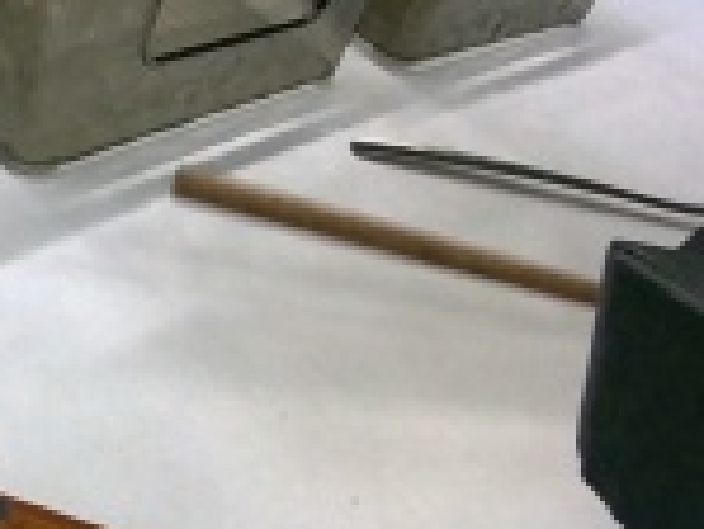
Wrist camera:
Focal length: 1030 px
How far away does the point at <25, 474> sit from the point where this was shot? (in centimetres) The point at <25, 474> sits about 21 cm away.
Does the point at <611, 63> fall at a range of less than 90 cm from the camera? (Y/N) Y
Give me the direct distance from the point at <673, 16> to the point at <25, 474>. (in centimetres) Around 45 cm, point to point.
which is nearer, the point at <545, 153> or the point at <465, 290> The point at <465, 290> is nearer.
please estimate depth for the point at <101, 375>
(in centimetres) It's roughly 24 cm from the lens.
Would the point at <673, 16> be more than 73 cm from the camera in this shot? (Y/N) N
